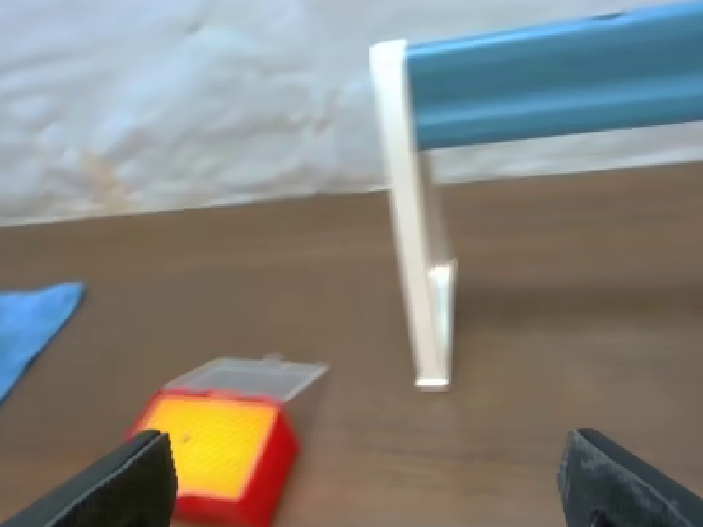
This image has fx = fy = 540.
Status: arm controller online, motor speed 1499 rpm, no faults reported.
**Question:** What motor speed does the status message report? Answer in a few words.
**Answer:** 1499 rpm

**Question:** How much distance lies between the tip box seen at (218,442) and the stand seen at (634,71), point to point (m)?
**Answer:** Approximately 0.391 metres

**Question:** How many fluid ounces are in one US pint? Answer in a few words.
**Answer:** 16 fluid ounces

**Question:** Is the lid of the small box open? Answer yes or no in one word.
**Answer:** Yes

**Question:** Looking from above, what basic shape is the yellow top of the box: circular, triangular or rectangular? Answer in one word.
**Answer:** Rectangular

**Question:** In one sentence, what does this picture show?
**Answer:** A blurry view of a brown surface with an open red and yellow box, a blue piece of material, and a white support holding a long blue piece, in front of a wrinkled whitish backdrop.

